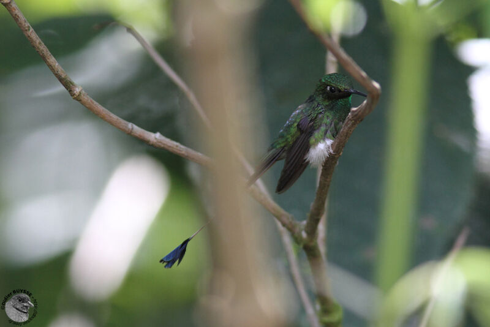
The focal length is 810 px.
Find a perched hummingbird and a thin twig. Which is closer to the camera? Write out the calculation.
Perched hummingbird: at (309, 130), depth: about 46.1 cm
Thin twig: at (322, 223), depth: about 38.8 cm
Compare the depths: 38.8 < 46.1
Closer to the camera: thin twig
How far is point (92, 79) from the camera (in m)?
0.539
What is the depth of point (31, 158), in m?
0.549
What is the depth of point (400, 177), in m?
0.404
